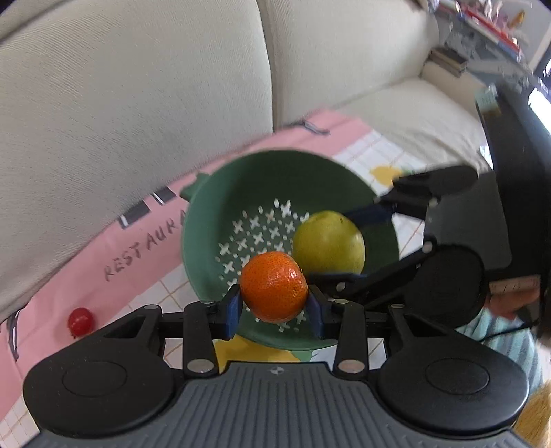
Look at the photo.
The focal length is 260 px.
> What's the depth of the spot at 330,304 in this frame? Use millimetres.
It's roughly 109 mm from the lens.
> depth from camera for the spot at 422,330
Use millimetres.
79 mm or so.
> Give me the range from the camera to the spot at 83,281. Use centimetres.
24.0 cm, roughly.
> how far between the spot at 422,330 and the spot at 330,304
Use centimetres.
Roughly 4.3 cm.
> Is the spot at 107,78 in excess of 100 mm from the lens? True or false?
true
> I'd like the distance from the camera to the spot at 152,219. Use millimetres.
Close to 289 mm.
